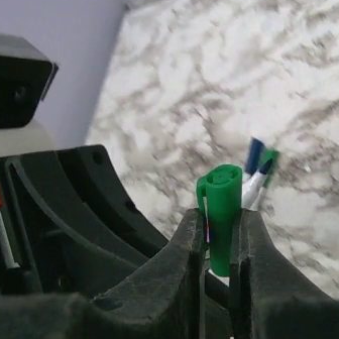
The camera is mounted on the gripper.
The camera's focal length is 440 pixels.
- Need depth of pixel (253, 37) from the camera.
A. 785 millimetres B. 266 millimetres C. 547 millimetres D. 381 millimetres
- C
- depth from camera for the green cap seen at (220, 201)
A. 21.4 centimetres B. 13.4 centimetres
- B
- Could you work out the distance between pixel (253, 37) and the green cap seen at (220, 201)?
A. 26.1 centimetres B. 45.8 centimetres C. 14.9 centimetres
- B
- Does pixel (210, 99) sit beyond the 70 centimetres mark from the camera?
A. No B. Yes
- A
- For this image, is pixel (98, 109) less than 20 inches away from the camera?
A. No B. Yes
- A
